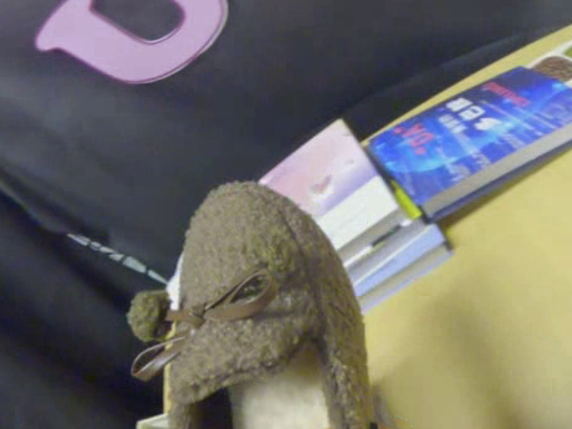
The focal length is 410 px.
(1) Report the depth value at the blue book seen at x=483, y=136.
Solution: 45.6 cm
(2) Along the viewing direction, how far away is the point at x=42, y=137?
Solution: 75.6 cm
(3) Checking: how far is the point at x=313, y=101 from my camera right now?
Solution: 81.7 cm
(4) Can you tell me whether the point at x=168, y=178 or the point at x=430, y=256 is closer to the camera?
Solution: The point at x=430, y=256
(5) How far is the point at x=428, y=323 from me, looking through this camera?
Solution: 40.5 cm
